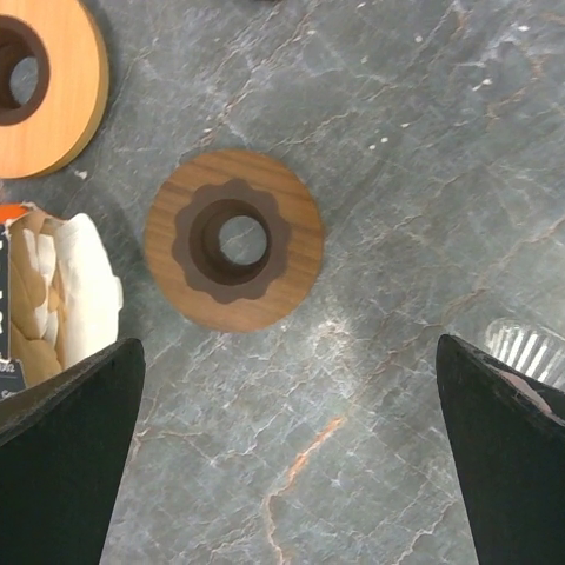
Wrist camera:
### The round wooden collar at (232, 183) — depth?
A) 41.6 inches
B) 82.0 inches
C) 10.7 inches
D) 21.1 inches
C

### gripper axis vs the round wooden collar at (232, 183): inside 1 inch?
A) Yes
B) No
B

